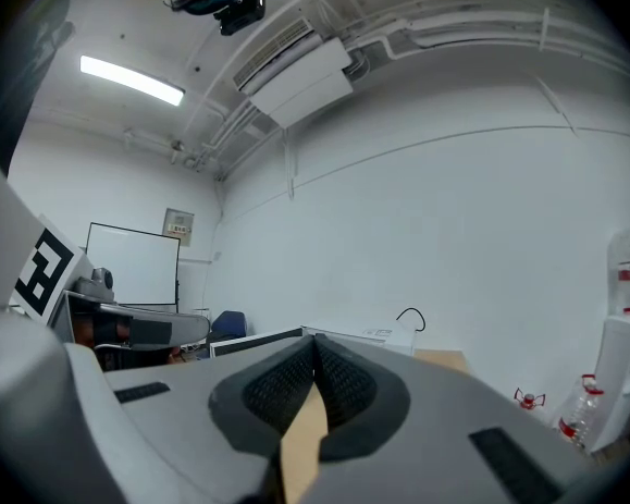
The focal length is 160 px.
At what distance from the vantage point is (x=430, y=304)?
77.6cm

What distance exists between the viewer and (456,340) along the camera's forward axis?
0.657 m

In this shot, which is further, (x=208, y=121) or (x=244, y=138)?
(x=244, y=138)

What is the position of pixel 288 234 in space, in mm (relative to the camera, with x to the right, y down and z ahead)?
(-238, -159, 1477)

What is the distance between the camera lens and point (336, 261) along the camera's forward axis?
1157 millimetres

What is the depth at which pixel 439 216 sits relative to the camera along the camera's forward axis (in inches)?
31.56

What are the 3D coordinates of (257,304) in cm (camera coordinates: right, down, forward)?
(-60.2, 54.5, 162.2)

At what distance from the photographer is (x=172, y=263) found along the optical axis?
167.0 centimetres

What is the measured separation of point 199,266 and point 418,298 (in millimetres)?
2699

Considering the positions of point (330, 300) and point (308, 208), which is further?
point (308, 208)

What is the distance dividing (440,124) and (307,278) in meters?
1.526

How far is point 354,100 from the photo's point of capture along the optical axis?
49.62 inches

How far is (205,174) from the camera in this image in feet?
7.597

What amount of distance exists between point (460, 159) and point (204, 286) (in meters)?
3.166

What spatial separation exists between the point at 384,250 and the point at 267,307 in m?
1.191

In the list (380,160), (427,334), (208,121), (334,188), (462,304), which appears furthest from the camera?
(208,121)

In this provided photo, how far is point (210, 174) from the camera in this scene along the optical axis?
2.387 metres

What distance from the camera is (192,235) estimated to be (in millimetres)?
2146

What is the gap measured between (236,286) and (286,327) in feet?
3.052

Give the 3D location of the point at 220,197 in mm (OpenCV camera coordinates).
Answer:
(-1615, -926, 2507)

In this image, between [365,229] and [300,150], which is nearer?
[365,229]

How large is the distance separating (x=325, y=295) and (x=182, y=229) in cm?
231.2

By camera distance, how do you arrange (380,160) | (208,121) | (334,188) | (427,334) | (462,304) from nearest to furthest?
(462,304)
(427,334)
(380,160)
(334,188)
(208,121)
